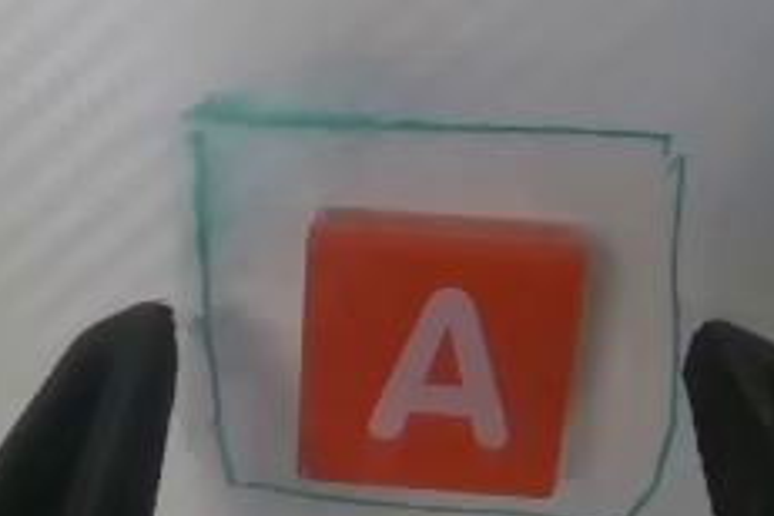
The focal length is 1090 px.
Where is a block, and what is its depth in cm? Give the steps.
Pixel: (440, 289)
Edges: (302, 342), (573, 363)
Size in the image = √((573 - 302)² + (363 - 342)²) = 272 px
Physical size ≈ 3.0 cm
Distance from the camera = focal length · physical size / size in the image = 1090 · 3.0 / 272 = 12.0 cm
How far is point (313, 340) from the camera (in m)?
0.120
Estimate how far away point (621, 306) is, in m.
0.131
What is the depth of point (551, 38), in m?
0.122
